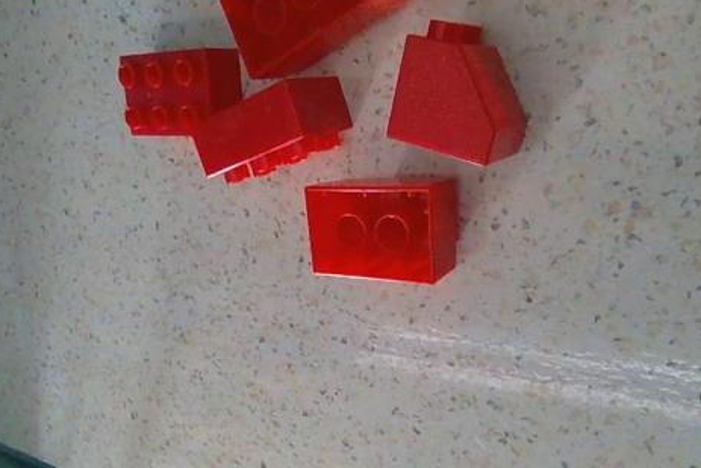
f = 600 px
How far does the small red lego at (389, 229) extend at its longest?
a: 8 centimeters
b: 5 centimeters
b
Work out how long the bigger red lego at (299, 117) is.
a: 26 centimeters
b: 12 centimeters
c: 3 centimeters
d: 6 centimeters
d
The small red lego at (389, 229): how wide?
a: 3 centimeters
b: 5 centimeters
a
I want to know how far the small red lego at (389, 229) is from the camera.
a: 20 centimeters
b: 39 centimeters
a
